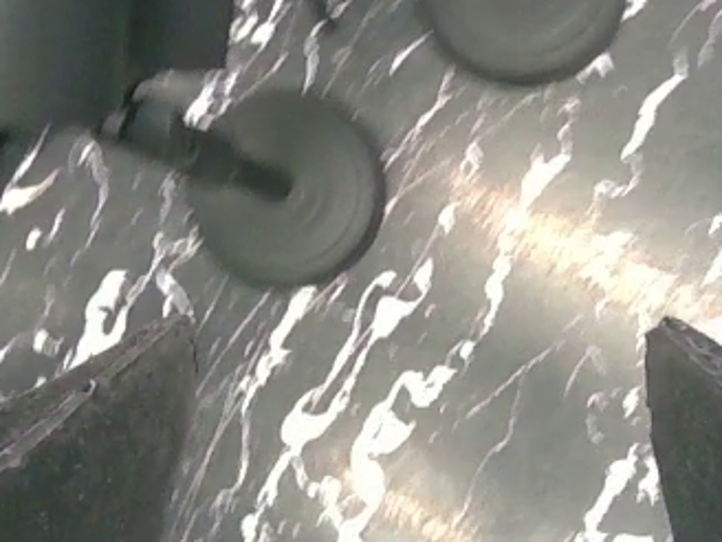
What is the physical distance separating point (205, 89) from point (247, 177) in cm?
11.0

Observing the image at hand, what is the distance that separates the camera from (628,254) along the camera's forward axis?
0.443m

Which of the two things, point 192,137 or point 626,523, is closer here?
point 192,137

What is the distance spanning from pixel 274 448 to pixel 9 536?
0.397 m

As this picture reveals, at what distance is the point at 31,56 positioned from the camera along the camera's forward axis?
215 millimetres

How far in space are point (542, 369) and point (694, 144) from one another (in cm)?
14.2

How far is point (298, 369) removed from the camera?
1.562 feet

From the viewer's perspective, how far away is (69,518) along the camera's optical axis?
101 millimetres

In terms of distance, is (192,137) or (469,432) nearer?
(192,137)

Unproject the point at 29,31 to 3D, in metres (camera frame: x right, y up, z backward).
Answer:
(-0.081, 0.058, -0.213)

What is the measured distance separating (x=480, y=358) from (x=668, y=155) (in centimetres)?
14.5

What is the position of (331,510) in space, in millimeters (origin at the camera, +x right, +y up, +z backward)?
(-15, -127, -470)

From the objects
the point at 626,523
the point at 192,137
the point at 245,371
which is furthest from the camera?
the point at 245,371

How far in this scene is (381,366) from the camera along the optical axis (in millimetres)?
467

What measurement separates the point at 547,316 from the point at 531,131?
0.099 m

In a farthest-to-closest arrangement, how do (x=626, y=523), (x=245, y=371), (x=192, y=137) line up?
(x=245, y=371), (x=626, y=523), (x=192, y=137)

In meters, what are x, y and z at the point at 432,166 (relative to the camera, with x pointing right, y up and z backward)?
(0.039, 0.057, -0.465)

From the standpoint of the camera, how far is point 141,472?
0.125 metres

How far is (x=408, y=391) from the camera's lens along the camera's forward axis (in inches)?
18.26

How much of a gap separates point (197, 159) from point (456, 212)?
167 mm

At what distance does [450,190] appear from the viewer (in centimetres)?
46.2

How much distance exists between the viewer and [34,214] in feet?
1.674

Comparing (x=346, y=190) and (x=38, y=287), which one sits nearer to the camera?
(x=346, y=190)
